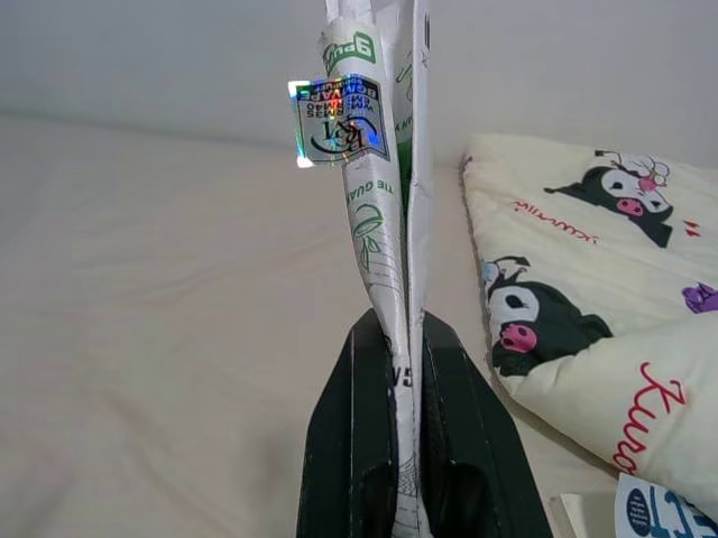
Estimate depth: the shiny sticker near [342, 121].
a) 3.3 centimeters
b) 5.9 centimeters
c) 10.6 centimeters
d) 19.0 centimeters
c
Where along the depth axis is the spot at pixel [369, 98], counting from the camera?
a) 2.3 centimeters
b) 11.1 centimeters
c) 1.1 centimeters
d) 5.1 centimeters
b
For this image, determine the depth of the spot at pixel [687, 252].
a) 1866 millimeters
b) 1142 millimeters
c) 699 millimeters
c
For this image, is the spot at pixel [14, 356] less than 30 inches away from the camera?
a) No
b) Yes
b
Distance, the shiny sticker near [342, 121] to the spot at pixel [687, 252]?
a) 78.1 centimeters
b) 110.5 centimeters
a
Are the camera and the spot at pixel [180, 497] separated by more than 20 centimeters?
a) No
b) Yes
b
